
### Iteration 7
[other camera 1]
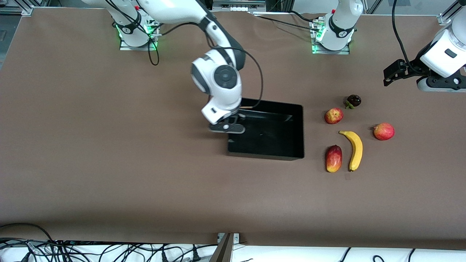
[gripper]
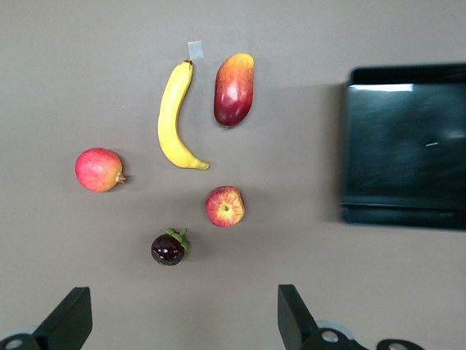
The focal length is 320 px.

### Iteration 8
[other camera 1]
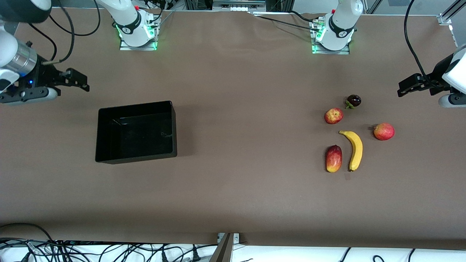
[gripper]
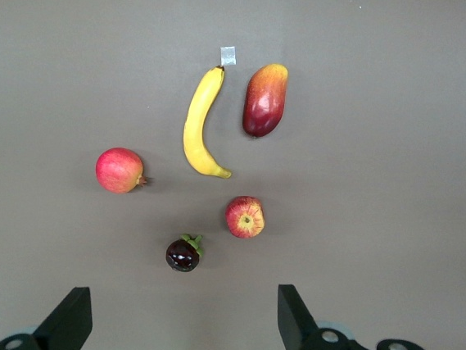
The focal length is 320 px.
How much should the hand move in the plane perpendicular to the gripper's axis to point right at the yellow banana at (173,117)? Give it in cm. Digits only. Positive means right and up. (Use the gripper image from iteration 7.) -4.7, 12.3
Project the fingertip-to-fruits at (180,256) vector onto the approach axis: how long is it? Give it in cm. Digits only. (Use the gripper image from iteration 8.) 38.0
